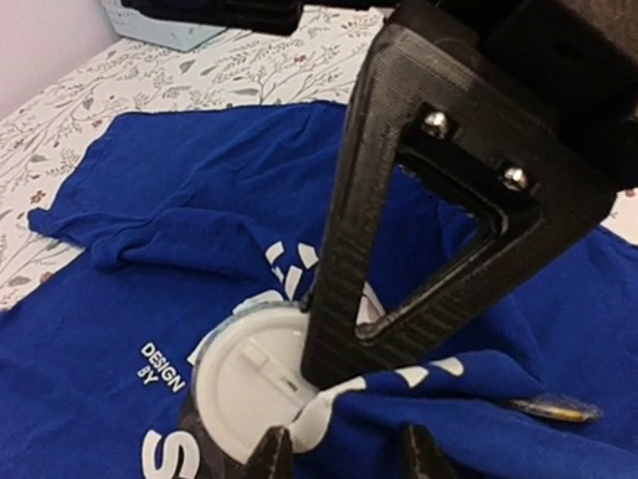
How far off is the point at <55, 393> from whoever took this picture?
248 mm
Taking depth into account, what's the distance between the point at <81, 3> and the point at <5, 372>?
535 mm
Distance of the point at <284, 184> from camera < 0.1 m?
nope
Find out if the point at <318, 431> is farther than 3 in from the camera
yep
